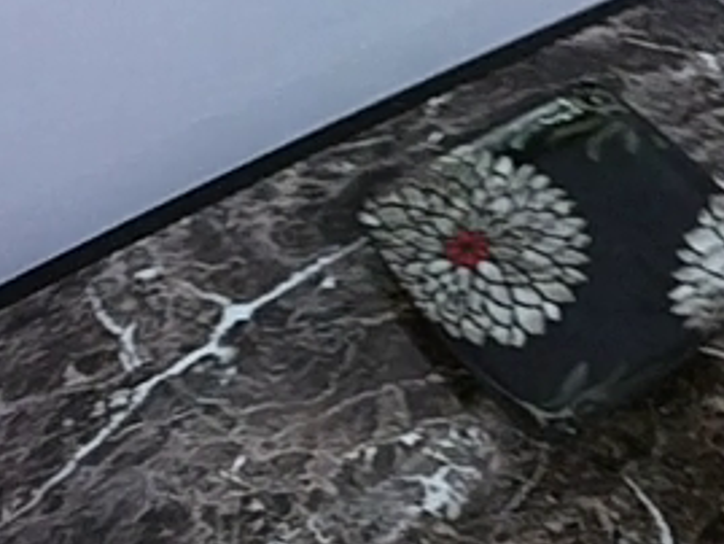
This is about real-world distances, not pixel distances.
* **distance from the point at (647, 197) to the point at (6, 483):** 0.411 meters
* **depth of the point at (9, 136):** 0.521 meters
* **the point at (321, 57) to the point at (9, 136) straight line:** 0.209 meters
* **the point at (321, 57) camera range:** 0.598 meters
